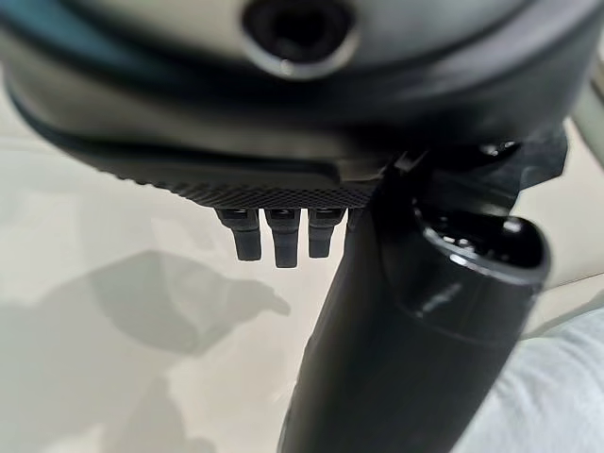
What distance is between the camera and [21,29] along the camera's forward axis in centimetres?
4.2

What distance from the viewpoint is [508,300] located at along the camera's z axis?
6.4 centimetres

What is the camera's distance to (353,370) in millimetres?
80

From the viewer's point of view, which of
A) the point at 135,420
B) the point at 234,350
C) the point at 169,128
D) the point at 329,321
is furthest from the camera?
the point at 234,350

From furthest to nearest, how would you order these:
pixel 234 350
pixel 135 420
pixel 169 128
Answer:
pixel 234 350 > pixel 135 420 > pixel 169 128

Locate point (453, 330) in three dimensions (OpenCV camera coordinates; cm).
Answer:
(3.3, 2.3, 7.0)

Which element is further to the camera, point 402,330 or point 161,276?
point 161,276

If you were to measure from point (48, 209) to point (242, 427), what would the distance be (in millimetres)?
181

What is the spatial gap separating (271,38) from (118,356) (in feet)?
0.621

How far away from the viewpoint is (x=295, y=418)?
0.325 feet

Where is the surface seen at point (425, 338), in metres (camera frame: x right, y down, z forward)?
(0.028, 0.026, 0.073)

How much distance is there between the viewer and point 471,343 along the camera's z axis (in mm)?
69

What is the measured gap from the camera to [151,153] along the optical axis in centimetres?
6.3

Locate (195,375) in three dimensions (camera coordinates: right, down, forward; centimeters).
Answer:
(-7.9, 9.0, 18.8)

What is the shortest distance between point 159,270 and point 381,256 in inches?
6.69

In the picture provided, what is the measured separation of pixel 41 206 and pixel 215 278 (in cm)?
10.8

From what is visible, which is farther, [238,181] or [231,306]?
[231,306]

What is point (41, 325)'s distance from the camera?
0.149m

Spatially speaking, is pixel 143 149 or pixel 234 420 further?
pixel 234 420

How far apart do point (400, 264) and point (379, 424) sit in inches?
1.78

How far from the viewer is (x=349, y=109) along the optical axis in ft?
0.176

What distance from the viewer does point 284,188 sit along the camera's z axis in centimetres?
7.7

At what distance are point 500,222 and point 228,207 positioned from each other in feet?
0.249
